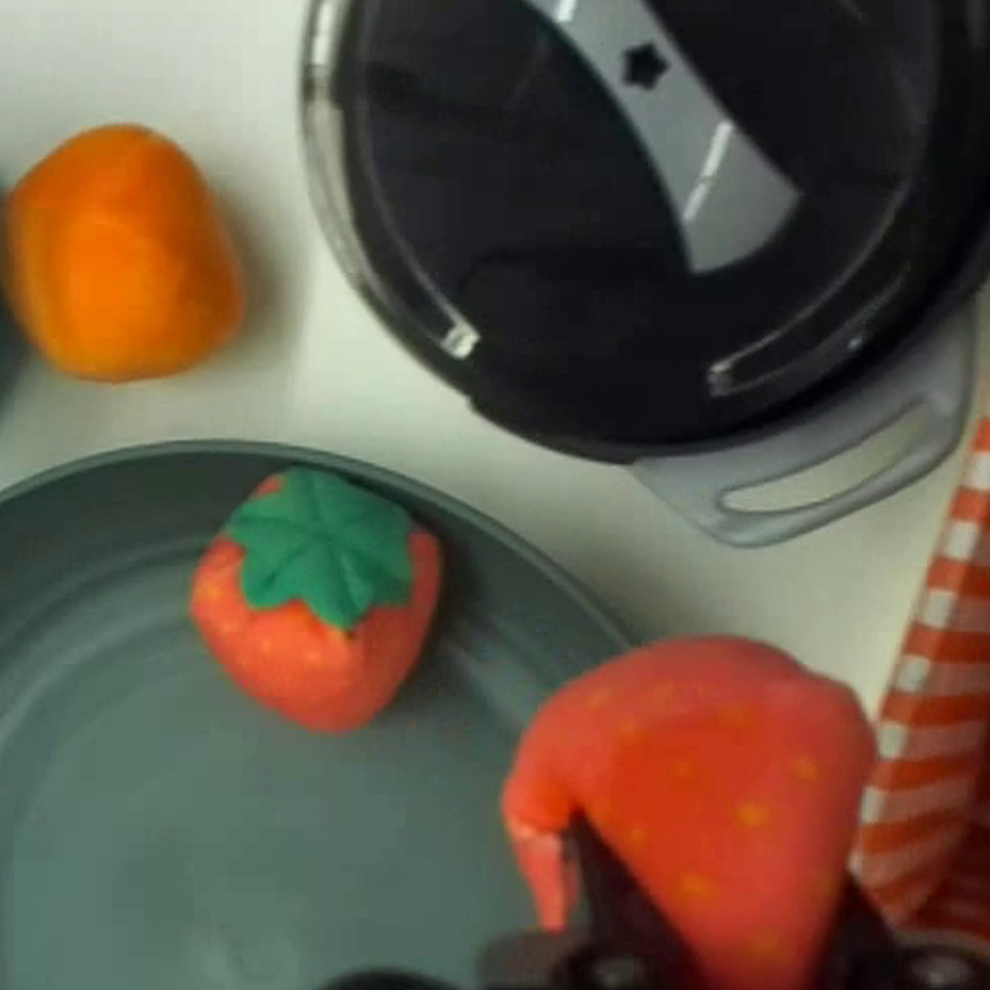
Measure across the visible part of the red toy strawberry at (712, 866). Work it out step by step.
True size ≈ 3.7 cm
Edge pixels: (506, 823), (839, 893)
Size in the image = sqrt((839 - 506)^2 + (893 - 823)^2) = 340 px
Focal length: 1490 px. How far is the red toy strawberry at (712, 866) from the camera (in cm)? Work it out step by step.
Depth = focal length * true size / size in the image = 1490 * 3.7 / 340 = 16.2 cm
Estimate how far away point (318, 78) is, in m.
0.250
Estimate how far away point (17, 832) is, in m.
0.384
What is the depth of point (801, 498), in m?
0.290
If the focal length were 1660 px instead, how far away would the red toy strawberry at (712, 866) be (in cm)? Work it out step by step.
Depth = focal length * true size / size in the image = 1660 * 3.7 / 340 = 18.1 cm
